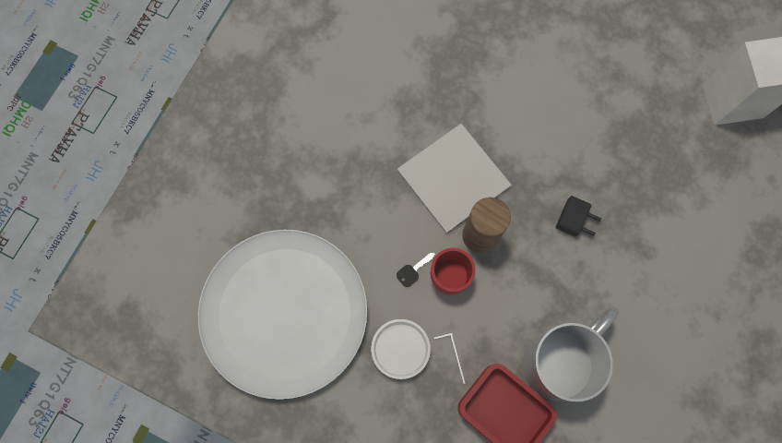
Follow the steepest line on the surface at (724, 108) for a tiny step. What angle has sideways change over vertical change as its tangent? 0 deg.
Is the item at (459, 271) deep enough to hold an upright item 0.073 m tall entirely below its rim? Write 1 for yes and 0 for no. 0
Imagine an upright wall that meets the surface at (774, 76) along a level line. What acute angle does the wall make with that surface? 90 deg.
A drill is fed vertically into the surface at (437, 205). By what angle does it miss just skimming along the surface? 90 deg.
